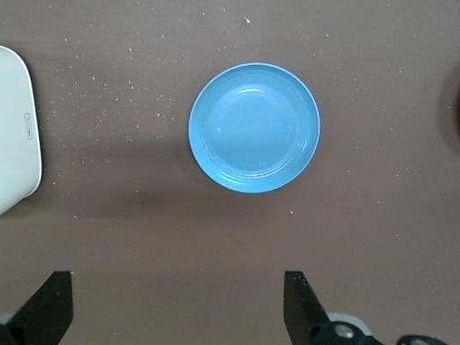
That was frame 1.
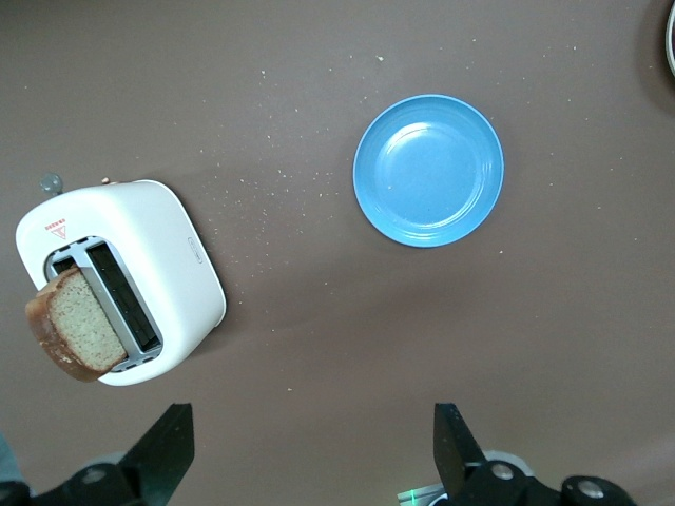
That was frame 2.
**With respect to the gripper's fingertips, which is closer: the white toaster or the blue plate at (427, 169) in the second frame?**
The white toaster.

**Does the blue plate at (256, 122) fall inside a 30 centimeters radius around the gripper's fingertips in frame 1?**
No.

